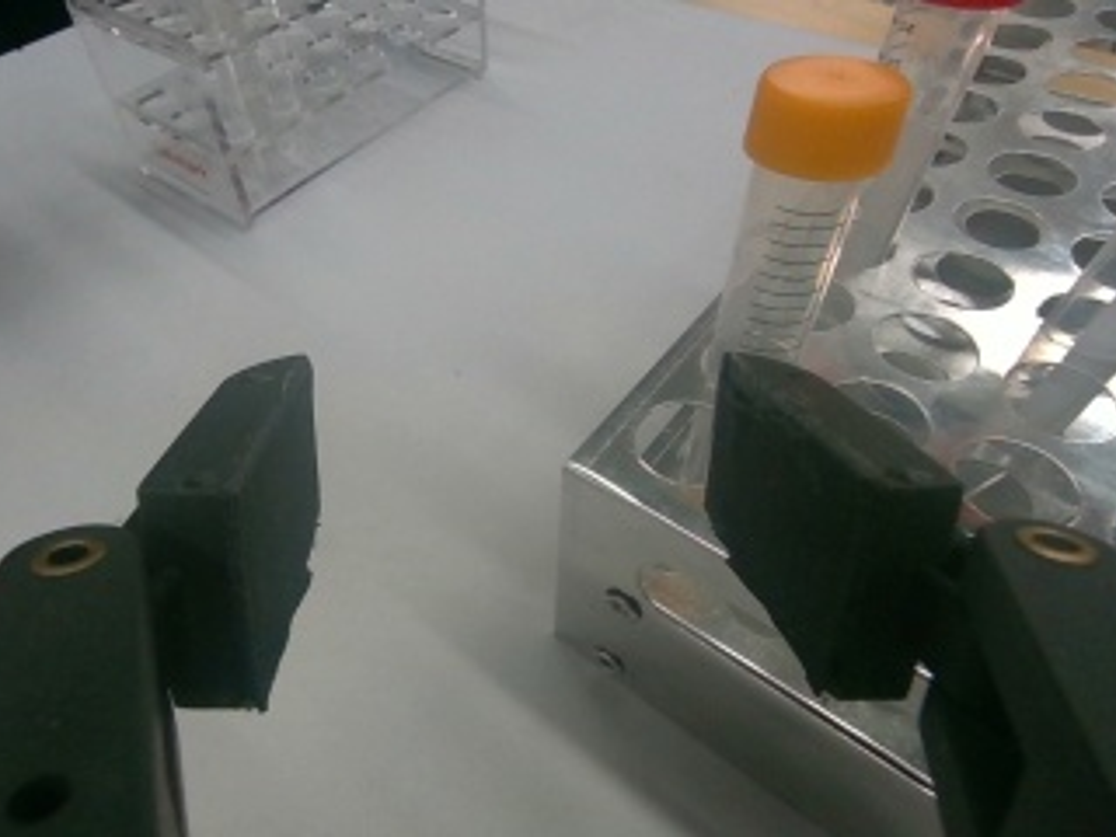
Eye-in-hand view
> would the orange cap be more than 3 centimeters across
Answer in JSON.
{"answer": false}
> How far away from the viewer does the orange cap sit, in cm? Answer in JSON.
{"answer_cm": 10.3}
